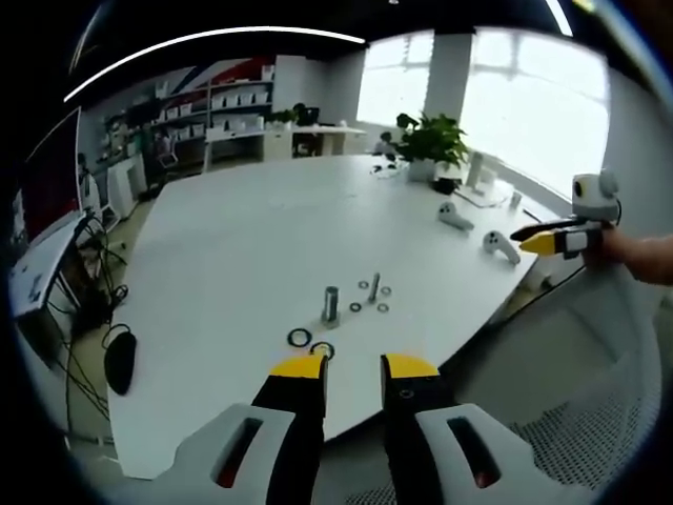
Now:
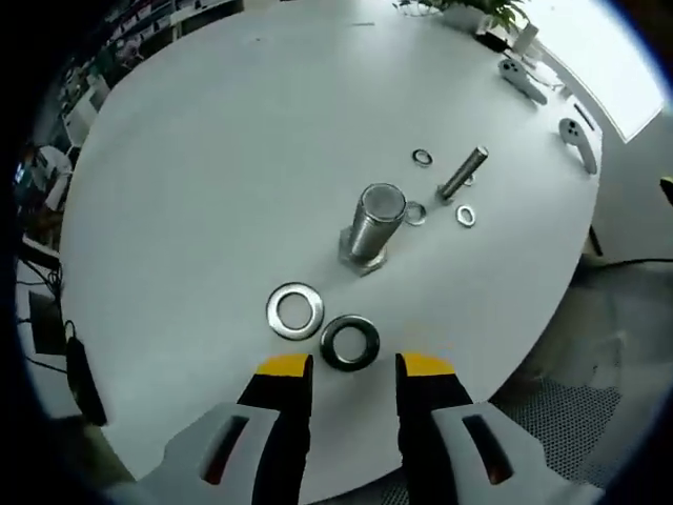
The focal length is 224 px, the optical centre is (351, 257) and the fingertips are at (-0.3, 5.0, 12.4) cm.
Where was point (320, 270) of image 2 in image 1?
[312, 325]
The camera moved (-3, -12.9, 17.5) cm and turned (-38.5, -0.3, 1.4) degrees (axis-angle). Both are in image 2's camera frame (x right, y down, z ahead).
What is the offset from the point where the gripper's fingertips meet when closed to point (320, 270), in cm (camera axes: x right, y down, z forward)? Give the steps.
Same point in image 1: (312, 325)
Lens distortion: small
Without the rotation = (312, 325) rotated by (38.5, 0.3, -1.4) degrees = (312, 169)
Parallax in y = 169 - 270 = -101 px
Pixels from centre = 169 - 257 = -88 px
Depth = (focal length * move down - pixels from centre * move ahead) / parallax = (224 * (-12.9) - (-88) * 17.5) / (-101) = (-2889.6 - (-1540)) / (-101) = -1349.6 / (-101) = 13.4 cm
Right of the camera = (x - centre x) * depth / focal length = (320 - 351) * 13.4 / 224 = -1.9 cm
Down from the camera = (y - centre y) * depth / focal length = (270 - 257) * 13.4 / 224 = 0.8 cm
From the fingertips = (right, down, depth) - fingertips = (-1.9, 0.8, 13.4) - (-0.3, 5.0, 12.4) = (-1.6, -4.2, 1.0) cm
If I closed now, would that point be between the fingertips? no
